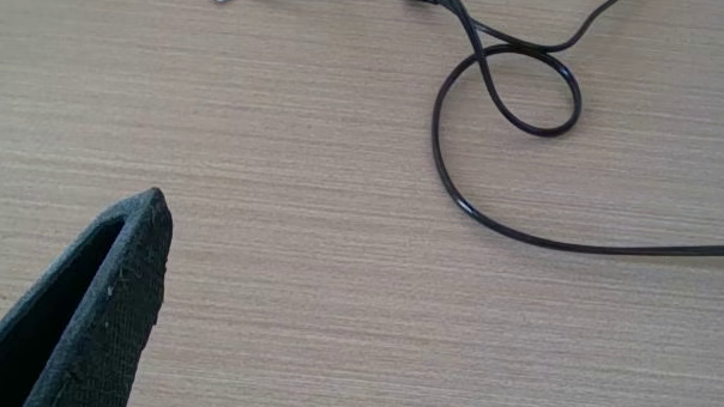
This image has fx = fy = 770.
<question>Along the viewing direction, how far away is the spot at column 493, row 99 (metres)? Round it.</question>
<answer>0.38 metres</answer>
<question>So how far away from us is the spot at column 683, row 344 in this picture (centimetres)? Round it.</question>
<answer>30 centimetres</answer>
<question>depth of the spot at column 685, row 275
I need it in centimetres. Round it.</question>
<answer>32 centimetres</answer>
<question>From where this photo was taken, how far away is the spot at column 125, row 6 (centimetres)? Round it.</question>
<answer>42 centimetres</answer>
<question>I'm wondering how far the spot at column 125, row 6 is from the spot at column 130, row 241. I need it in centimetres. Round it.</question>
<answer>34 centimetres</answer>
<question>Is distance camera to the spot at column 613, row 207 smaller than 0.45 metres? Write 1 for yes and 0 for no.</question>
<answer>1</answer>
